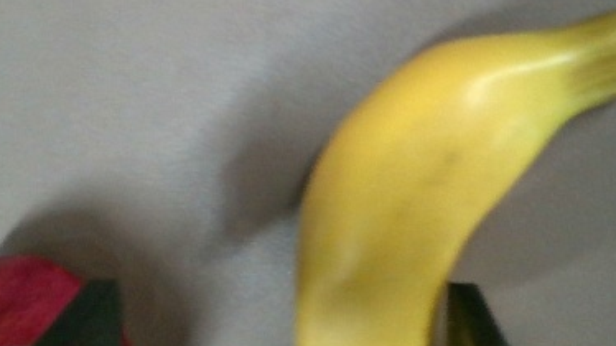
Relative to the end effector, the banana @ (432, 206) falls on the right.
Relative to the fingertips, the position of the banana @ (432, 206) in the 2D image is higher.
